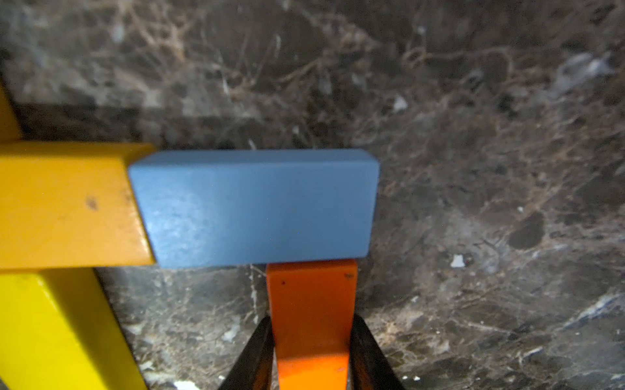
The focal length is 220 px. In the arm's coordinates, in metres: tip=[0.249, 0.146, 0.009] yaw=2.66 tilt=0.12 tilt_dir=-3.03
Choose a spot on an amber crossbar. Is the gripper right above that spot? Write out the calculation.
Amber crossbar: pixel (68, 206)
Going straight down, the gripper lands at: (310, 322)
Offset right in the image ≈ -0.060 m
Offset up in the image ≈ 0.061 m
Image right, in the arm's axes = (cos(yaw), sin(yaw)) = (cos(2.66), sin(2.66)) = (-0.886, 0.463)
Image up, in the arm's axes = (-sin(yaw), cos(yaw)) = (-0.463, -0.886)
Move = offset right * image right + offset up * image up = -0.060 * (-0.886, 0.463) + 0.061 * (-0.463, -0.886) = (0.025, -0.082) m
Target = tip + move = (0.249, 0.146) + (0.025, -0.082) = (0.274, 0.064) m
Distance to move = sqrt(0.025^2 + (-0.082)^2) = 0.086 m
Lined up (within 0.02 m)? 0.086 >= 0.02, so no
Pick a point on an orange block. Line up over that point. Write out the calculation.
Orange block: pixel (312, 303)
Going straight down, the gripper lands at: (310, 322)
Offset right in the image ≈ -0.001 m
Offset up in the image ≈ 0.021 m
Image right, in the arm's axes = (cos(yaw), sin(yaw)) = (cos(2.66), sin(2.66)) = (-0.886, 0.463)
Image up, in the arm's axes = (-sin(yaw), cos(yaw)) = (-0.463, -0.886)
Move = offset right * image right + offset up * image up = -0.001 * (-0.886, 0.463) + 0.021 * (-0.463, -0.886) = (-0.009, -0.019) m
Target = tip + move = (0.249, 0.146) + (-0.009, -0.019) = (0.240, 0.127) m
Distance to move = sqrt((-0.009)^2 + (-0.019)^2) = 0.021 m
Lined up before the move (within 0.02 m)? 0.021 >= 0.02, so no
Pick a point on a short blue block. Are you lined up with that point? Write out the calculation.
Short blue block: pixel (253, 209)
Going straight down, the gripper lands at: (310, 322)
Offset right in the image ≈ -0.017 m
Offset up in the image ≈ 0.059 m
Image right, in the arm's axes = (cos(yaw), sin(yaw)) = (cos(2.66), sin(2.66)) = (-0.886, 0.463)
Image up, in the arm's axes = (-sin(yaw), cos(yaw)) = (-0.463, -0.886)
Move = offset right * image right + offset up * image up = -0.017 * (-0.886, 0.463) + 0.059 * (-0.463, -0.886) = (-0.012, -0.060) m
Target = tip + move = (0.249, 0.146) + (-0.012, -0.060) = (0.237, 0.086) m
Distance to move = sqrt((-0.012)^2 + (-0.060)^2) = 0.061 m
Lined up (within 0.02 m)? 0.061 >= 0.02, so no
